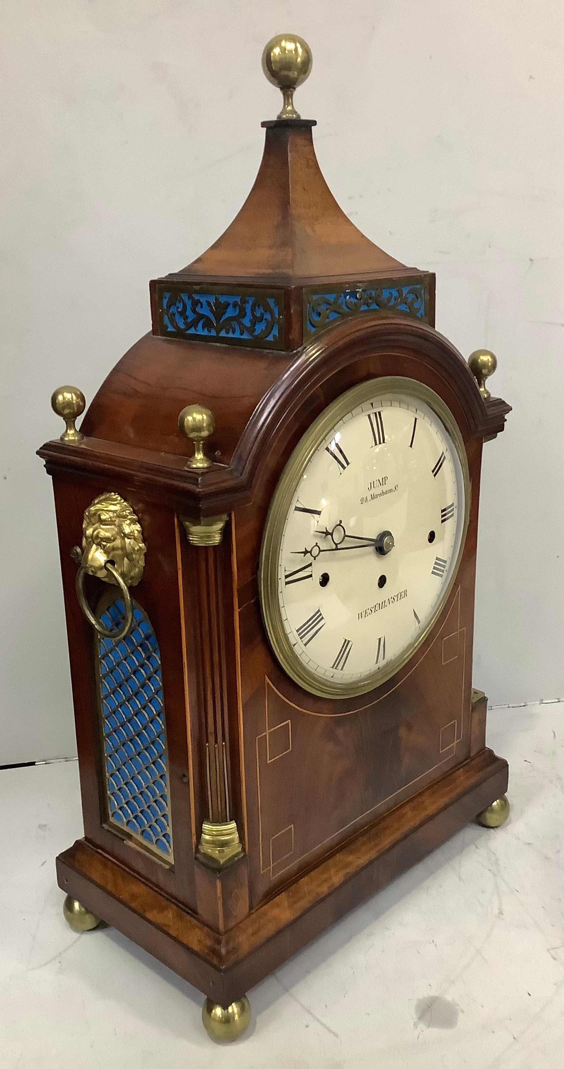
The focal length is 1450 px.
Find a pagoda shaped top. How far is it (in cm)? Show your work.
Position in the image: (286, 248)
Edges: (262, 346), (305, 43)
Size in the image = √((305 − 262)² + (346 − 43)²) = 306 px
Actual size ≈ 18.1 cm
Depth = focal length × actual size ÷ size in the image = 1450 × 18.1 ÷ 306 = 85.8 cm
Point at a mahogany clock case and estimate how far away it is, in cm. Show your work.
Position in the image: (227, 665)
Edges: (254, 349), (270, 970)
Size in the image = √((270 − 254)² + (970 − 349)²) = 621 px
Actual size ≈ 37.1 cm
Depth = focal length × actual size ÷ size in the image = 1450 × 37.1 ÷ 621 = 86.6 cm
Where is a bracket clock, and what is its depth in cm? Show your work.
Position in the image: (272, 589)
Edges: (227, 1038), (302, 43)
Size in the image = √((302 − 227)² + (1038 − 43)²) = 998 px
Actual size ≈ 59.5 cm
Depth = focal length × actual size ÷ size in the image = 1450 × 59.5 ÷ 998 = 86.4 cm
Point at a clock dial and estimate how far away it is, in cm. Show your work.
Position in the image: (363, 537)
Edges: (320, 693), (408, 381)
Size in the image = √((408 − 320)² + (693 − 381)²) = 324 px
Actual size ≈ 19.6 cm
Depth = focal length × actual size ÷ size in the image = 1450 × 19.6 ÷ 324 = 87.7 cm
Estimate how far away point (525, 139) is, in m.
1.125
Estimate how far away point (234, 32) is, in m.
1.062
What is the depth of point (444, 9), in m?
1.088
